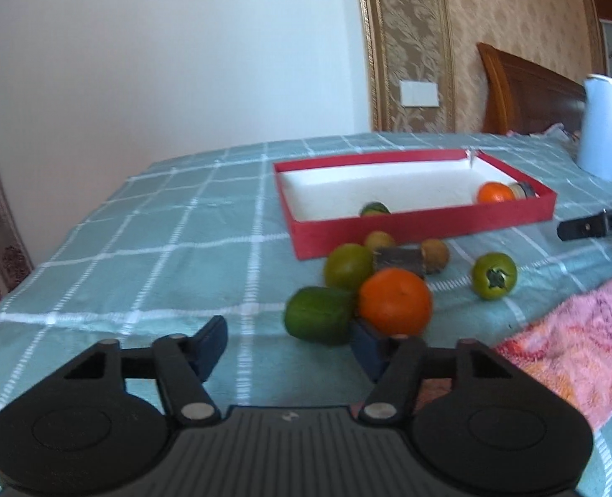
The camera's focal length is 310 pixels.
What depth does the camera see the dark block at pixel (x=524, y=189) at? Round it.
Approximately 0.29 meters
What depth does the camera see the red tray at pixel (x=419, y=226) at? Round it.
Approximately 0.25 meters
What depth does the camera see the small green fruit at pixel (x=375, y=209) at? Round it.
Approximately 0.26 meters
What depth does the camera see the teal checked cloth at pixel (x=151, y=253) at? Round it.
Approximately 0.29 meters
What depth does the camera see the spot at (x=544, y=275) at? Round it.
Approximately 0.21 meters
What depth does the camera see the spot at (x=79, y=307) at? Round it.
Approximately 0.21 meters
